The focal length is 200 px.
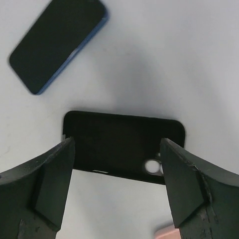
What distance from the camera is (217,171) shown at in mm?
83

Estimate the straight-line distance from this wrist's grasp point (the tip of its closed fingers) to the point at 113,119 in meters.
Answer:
0.088

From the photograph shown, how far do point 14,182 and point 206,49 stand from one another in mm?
215

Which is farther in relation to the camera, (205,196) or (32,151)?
(32,151)

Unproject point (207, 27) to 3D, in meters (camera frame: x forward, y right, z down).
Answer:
(0.206, 0.094, -0.098)

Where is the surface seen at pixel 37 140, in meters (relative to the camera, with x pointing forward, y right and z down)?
(0.274, -0.117, 0.030)

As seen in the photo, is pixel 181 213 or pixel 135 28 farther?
pixel 135 28

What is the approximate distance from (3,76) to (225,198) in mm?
309

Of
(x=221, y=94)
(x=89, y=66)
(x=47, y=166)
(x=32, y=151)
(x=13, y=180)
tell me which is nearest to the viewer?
(x=13, y=180)

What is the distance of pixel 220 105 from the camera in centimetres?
21.0

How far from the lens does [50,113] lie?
264mm

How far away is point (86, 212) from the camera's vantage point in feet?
0.869

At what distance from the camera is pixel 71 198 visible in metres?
0.269

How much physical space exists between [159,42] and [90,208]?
0.230 m

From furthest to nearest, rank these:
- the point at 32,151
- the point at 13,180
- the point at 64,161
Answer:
the point at 32,151
the point at 64,161
the point at 13,180

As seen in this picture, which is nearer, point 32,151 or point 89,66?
point 89,66

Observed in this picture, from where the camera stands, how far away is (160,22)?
0.714 feet

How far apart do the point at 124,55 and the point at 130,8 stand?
0.053 metres

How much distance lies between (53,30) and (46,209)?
22.2 centimetres

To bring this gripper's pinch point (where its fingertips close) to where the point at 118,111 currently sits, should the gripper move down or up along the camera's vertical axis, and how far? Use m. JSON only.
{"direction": "up", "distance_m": 0.028}

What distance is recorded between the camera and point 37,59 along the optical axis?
254mm

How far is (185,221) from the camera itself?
0.310ft

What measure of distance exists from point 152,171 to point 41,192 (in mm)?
168

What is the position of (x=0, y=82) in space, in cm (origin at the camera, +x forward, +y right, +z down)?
(28.1, -17.3, -5.3)

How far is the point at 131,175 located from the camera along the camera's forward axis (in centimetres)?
24.0

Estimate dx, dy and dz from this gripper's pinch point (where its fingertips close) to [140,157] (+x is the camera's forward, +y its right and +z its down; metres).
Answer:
(0.084, 0.027, 0.028)

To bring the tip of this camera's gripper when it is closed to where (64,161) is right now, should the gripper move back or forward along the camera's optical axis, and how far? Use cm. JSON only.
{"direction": "back", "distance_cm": 2.8}
